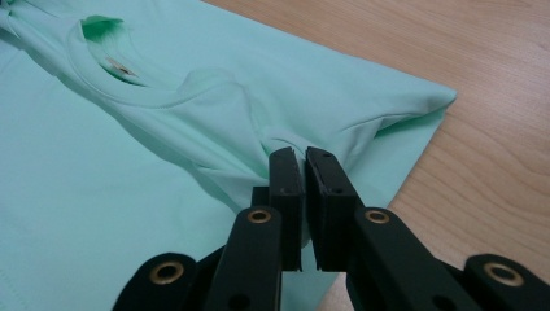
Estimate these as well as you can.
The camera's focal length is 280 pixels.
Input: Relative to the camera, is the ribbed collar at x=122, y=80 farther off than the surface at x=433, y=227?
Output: Yes
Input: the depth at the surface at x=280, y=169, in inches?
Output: Roughly 3.6 in.
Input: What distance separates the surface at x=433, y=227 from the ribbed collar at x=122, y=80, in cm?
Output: It's about 20.1 cm.
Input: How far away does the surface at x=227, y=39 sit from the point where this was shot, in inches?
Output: Approximately 8.3 in.
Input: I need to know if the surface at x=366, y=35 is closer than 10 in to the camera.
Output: Yes
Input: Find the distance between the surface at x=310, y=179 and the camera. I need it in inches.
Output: About 3.6 in from the camera.
